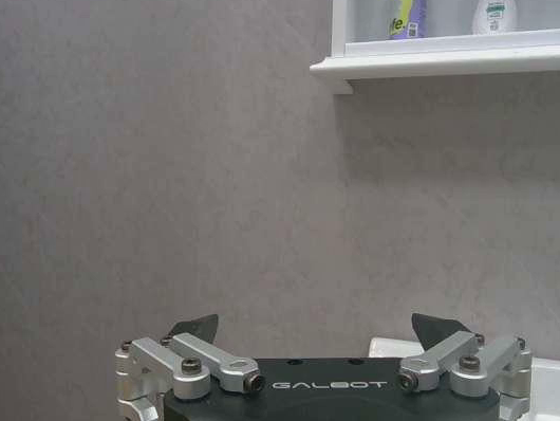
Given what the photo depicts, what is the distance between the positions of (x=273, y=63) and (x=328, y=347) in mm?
458

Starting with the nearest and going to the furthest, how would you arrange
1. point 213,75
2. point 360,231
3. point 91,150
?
1. point 360,231
2. point 213,75
3. point 91,150

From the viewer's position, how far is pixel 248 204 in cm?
68.7

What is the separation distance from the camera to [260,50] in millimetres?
664

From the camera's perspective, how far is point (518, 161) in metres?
0.543

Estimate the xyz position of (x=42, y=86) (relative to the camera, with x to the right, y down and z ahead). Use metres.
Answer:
(-0.454, -0.237, 0.814)

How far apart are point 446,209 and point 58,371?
0.827m

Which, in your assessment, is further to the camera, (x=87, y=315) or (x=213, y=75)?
(x=87, y=315)

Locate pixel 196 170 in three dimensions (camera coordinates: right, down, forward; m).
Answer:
(-0.143, -0.067, 0.716)

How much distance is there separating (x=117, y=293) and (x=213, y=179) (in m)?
0.303

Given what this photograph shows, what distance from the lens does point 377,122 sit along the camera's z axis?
0.603 meters

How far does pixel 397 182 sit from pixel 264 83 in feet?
0.856

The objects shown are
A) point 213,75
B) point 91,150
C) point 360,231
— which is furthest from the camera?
point 91,150

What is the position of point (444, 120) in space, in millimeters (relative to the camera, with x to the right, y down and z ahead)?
(228, -125, 571)

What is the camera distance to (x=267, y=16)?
65.7 centimetres

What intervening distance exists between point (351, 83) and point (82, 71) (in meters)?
0.501

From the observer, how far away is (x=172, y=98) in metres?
0.723

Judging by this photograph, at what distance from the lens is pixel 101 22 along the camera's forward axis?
75.8 centimetres

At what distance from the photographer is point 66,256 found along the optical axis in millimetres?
829

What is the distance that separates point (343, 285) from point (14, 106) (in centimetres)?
73.3

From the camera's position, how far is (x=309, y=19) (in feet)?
2.083
